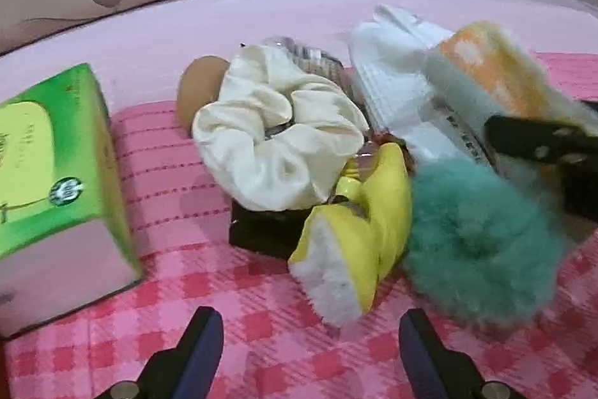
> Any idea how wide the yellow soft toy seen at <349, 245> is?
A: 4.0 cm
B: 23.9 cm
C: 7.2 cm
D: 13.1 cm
A: 4.0 cm
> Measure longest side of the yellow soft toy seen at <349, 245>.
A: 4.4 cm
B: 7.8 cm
B: 7.8 cm
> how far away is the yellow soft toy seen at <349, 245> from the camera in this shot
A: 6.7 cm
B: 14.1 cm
B: 14.1 cm
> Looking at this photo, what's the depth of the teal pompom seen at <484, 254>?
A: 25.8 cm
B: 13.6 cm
B: 13.6 cm
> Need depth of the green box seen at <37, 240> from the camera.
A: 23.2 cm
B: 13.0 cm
B: 13.0 cm
